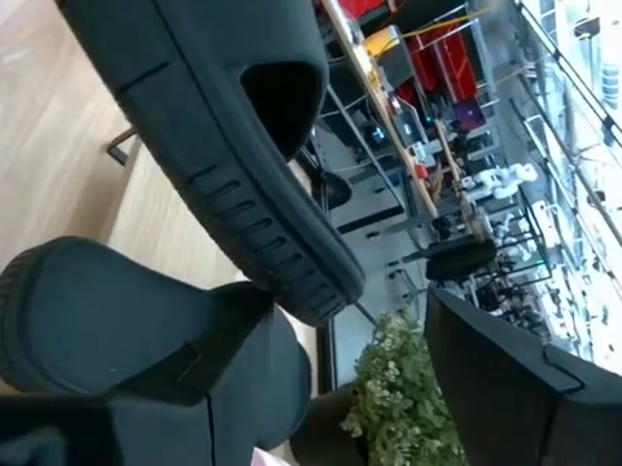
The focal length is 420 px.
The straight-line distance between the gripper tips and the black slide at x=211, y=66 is 6.5 centimeters.
